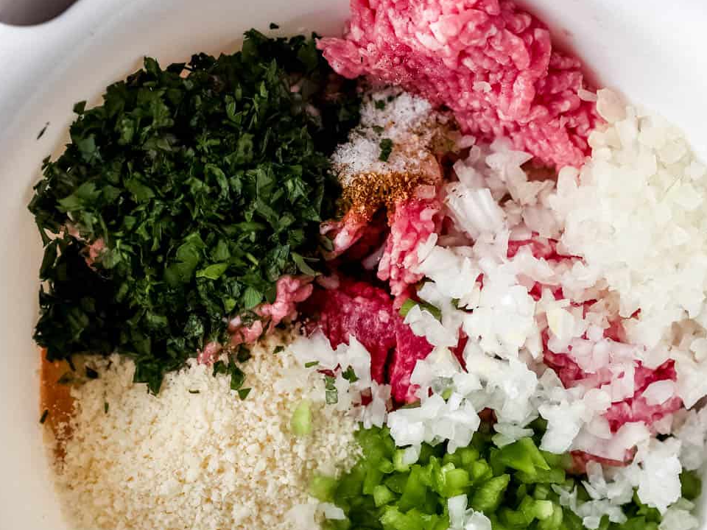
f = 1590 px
how long is the chopped fresh parsley actually, not in the image
Tell me briefly. 12.4 cm end to end.
How wide is the chopped fresh parsley, so I know how far to open the claw? Tell me briefly. 8.0 cm wide.
distance from camera to the pale breadcrumb mound? Answer in a sentence. The pale breadcrumb mound sits about 49.2 cm away.
